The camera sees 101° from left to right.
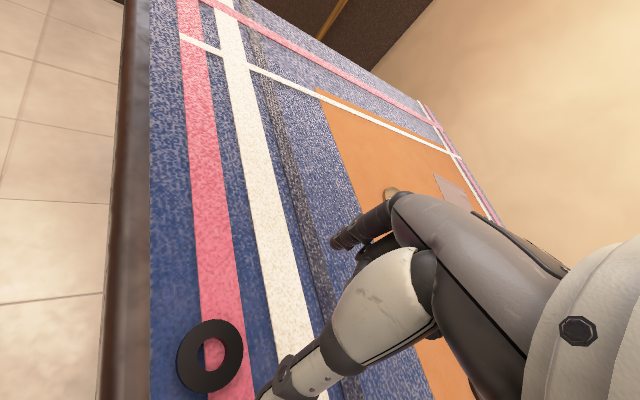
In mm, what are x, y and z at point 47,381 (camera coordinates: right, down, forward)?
(-656, 437, 633)

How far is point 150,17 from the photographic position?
0.416 metres

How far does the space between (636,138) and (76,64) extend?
2.361 m

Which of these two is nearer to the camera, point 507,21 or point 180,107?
point 180,107

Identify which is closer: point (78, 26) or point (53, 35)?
point (53, 35)

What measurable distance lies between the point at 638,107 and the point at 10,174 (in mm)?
2316

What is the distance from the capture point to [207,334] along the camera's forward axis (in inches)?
9.20

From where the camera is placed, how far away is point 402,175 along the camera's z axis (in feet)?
2.258

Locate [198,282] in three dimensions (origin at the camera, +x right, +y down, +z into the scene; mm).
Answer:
(-120, 81, 259)

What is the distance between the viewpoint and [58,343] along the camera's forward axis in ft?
2.210

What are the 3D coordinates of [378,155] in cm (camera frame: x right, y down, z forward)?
(14.7, -11.2, 66.1)

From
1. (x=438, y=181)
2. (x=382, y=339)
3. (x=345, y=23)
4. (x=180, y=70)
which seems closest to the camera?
(x=382, y=339)

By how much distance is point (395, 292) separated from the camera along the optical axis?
0.235ft

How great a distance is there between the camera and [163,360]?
0.216m

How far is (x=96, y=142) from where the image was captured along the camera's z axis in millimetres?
978

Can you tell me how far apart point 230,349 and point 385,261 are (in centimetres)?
22.3

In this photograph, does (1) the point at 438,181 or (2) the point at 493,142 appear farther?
(2) the point at 493,142

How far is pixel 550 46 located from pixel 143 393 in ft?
6.517

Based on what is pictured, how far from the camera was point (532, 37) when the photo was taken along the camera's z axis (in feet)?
4.633

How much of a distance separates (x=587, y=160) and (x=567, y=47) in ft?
1.895

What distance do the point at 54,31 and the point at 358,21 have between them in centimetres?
166.9

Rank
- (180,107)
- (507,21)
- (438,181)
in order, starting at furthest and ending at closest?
(507,21) > (438,181) > (180,107)

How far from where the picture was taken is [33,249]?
73.3 centimetres
